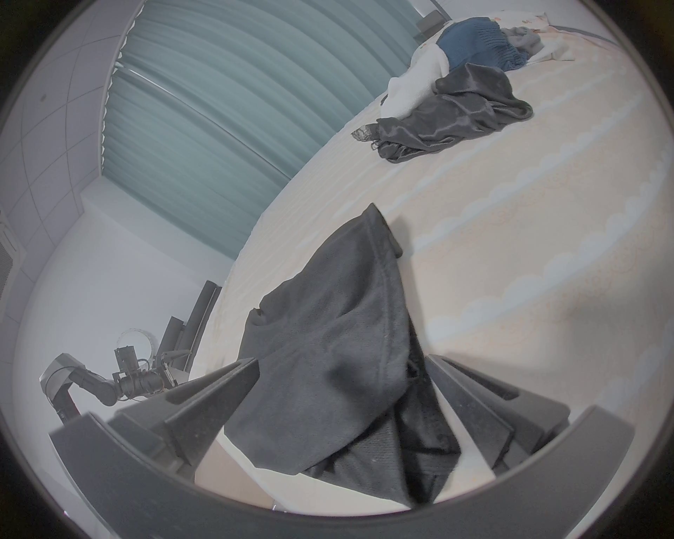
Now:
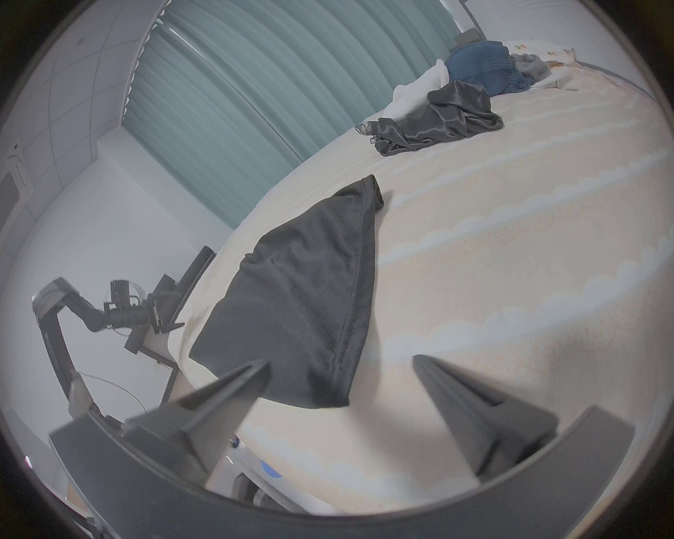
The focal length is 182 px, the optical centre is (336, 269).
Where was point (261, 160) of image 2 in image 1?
[248, 186]
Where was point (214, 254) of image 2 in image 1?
[218, 287]
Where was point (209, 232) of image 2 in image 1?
[208, 266]
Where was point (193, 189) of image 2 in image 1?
[186, 226]
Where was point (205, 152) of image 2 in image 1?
[191, 187]
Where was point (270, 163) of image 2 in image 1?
[257, 187]
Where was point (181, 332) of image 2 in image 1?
hidden
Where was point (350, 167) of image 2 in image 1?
[353, 181]
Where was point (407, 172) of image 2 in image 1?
[440, 183]
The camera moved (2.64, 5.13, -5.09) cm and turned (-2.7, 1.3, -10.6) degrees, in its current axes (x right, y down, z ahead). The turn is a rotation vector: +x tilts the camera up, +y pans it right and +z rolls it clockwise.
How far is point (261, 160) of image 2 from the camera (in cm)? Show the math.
Match in image 1: (248, 186)
Lens distortion: too large to triangulate
Depth ≈ 161.0 cm
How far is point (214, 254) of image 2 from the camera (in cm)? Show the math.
Match in image 1: (218, 287)
Lens distortion: too large to triangulate
Depth ≈ 222.0 cm
